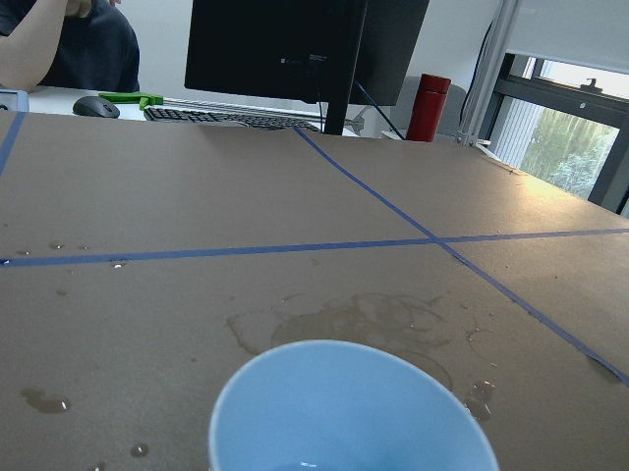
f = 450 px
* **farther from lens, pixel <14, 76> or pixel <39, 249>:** pixel <14, 76>
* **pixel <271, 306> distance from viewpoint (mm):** 314
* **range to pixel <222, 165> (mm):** 559
